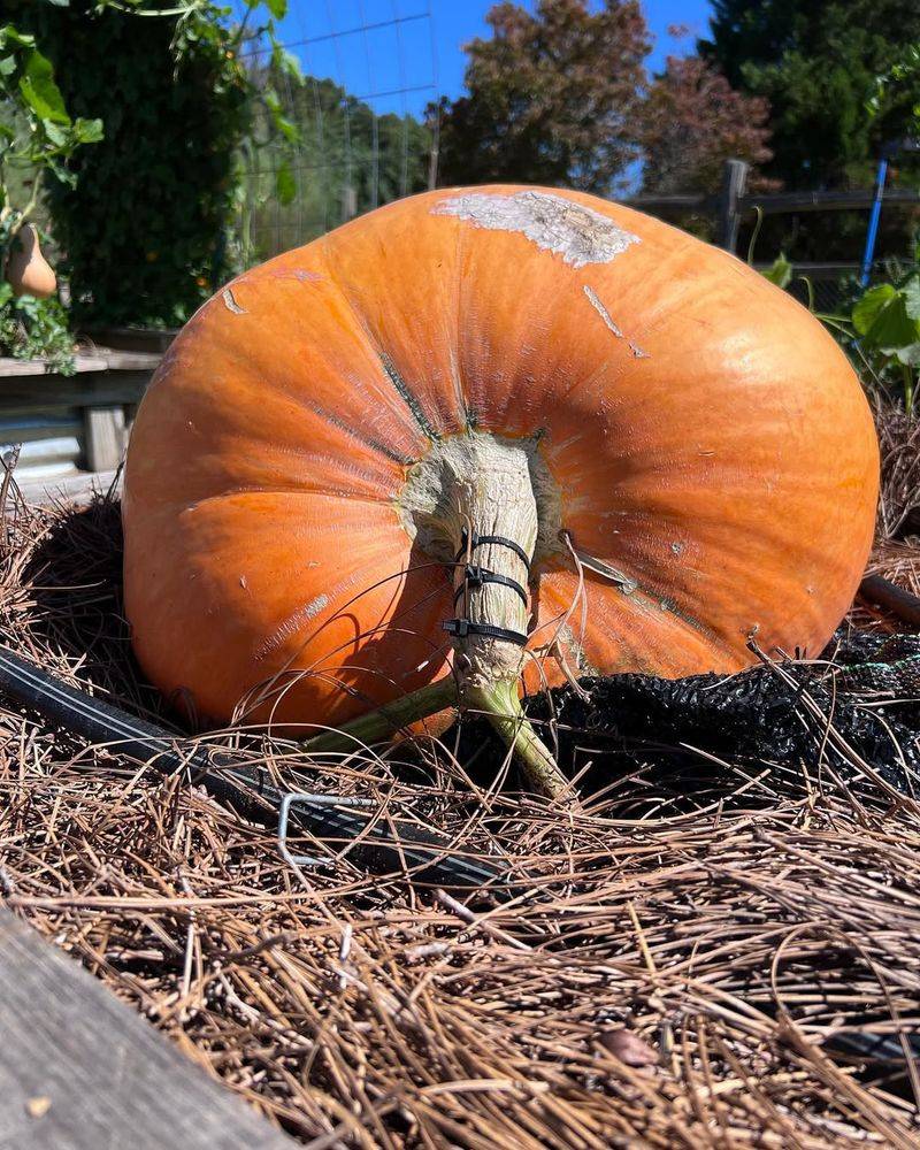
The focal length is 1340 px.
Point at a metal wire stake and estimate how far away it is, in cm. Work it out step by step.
Position in the image: (314, 803)
Opposite edges: (281, 856), (335, 795)
Apparent span = √((335 − 281)² + (856 − 795)²) = 81 px
Actual span ≈ 4.1 cm
Depth = focal length × actual span ÷ apparent span = 1340 × 4.1 ÷ 81 = 67.8 cm
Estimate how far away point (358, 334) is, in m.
0.808
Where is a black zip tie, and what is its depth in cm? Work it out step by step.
Position in the image: (483, 630)
Opposite edges: (442, 623), (527, 638)
Apparent span = √((527 − 442)² + (638 − 623)²) = 86 px
Actual span ≈ 4.7 cm
Depth = focal length × actual span ÷ apparent span = 1340 × 4.7 ÷ 86 = 73.2 cm
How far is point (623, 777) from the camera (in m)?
0.740
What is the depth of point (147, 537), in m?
0.847
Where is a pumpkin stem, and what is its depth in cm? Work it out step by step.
Position in the image: (490, 590)
Opposite edges: (487, 435), (528, 780)
Apparent span = √((528 − 487)² + (780 − 435)²) = 347 px
Actual span ≈ 19.7 cm
Depth = focal length × actual span ÷ apparent span = 1340 × 19.7 ÷ 347 = 76.1 cm
